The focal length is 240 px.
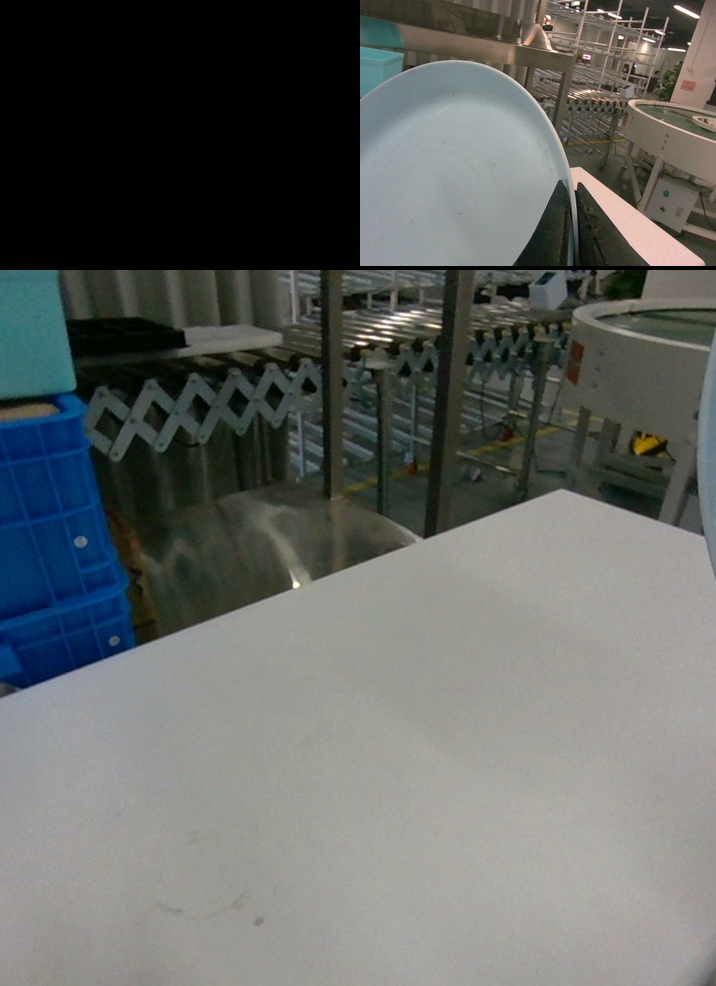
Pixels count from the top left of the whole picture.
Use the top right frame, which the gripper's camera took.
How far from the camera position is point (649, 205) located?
170.1 cm

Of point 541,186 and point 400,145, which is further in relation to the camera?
point 400,145

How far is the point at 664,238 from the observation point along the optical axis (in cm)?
60.8

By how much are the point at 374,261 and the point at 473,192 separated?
61 mm

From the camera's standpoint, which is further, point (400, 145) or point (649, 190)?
point (649, 190)

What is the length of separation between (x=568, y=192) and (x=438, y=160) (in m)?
0.08

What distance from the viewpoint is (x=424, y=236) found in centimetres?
12.7

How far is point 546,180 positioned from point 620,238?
1.67 inches

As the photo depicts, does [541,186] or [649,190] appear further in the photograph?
[649,190]

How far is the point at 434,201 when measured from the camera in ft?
0.43

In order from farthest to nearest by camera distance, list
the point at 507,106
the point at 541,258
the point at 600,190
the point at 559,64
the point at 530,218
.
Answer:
1. the point at 559,64
2. the point at 600,190
3. the point at 507,106
4. the point at 530,218
5. the point at 541,258

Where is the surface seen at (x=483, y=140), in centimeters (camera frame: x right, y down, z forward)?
(-2.9, 0.4, 13.1)

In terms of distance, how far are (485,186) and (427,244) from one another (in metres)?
0.04

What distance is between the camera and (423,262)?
0.396ft

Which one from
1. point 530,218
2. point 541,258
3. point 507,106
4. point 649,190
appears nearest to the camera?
point 541,258

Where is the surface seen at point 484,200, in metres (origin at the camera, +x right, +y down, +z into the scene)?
(-0.026, 0.034, 0.122)

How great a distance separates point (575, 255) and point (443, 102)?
0.367 feet

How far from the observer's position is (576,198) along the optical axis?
85 mm

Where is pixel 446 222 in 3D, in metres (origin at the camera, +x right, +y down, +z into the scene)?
(-0.046, 0.046, 0.126)

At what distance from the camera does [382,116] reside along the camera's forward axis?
15.3cm

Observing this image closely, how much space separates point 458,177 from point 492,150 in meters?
0.02

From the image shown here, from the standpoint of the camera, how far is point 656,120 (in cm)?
167.5

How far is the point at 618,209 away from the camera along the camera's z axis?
2.290ft
